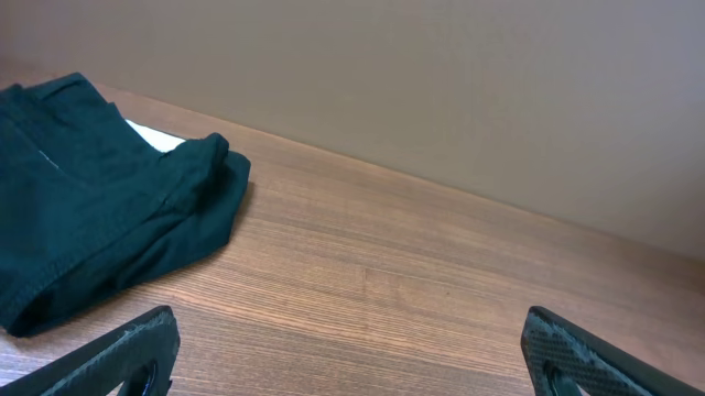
Input: right shift needed to reach the black fabric @ (118,209)? Return a boolean.
Output: False
Input: how far forward must the claw go to be level with the black fabric @ (118,209)
(in cm)
Output: 19.5
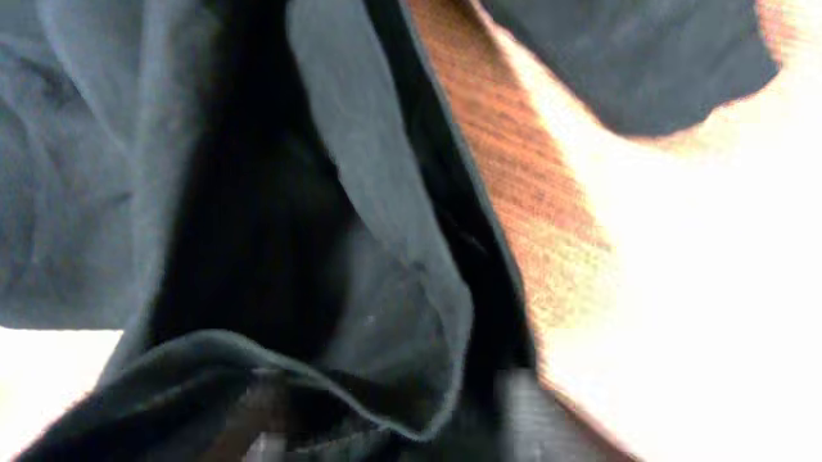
Input: right shift needed to reach the black fabric @ (658,58)? Return a boolean.
Output: True
Input: how far forward must the claw go to be level with the black fabric @ (658,58)
(in cm)
Output: 5.0
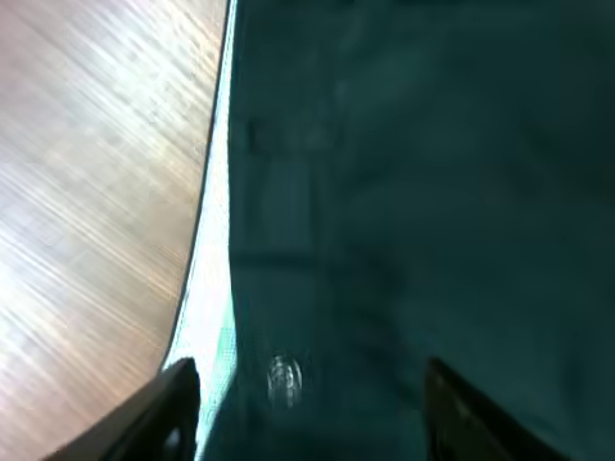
Input: right shift needed to reach the black fabric @ (476,138)? Return a boolean.
Output: True
Input: how far forward must the claw go to be level with the black fabric @ (476,138)
(in cm)
Output: 11.7
